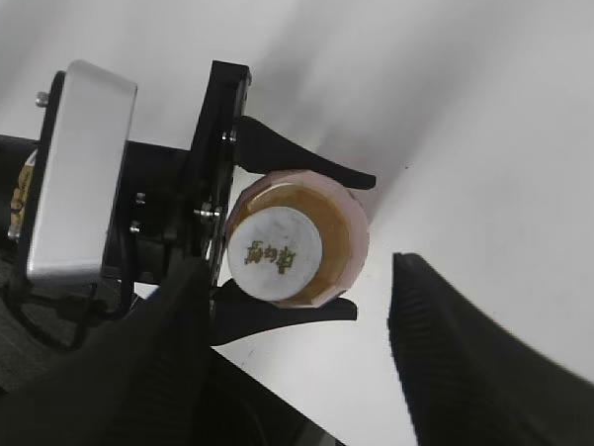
fingertips to the cap at 276,253:
4 centimetres
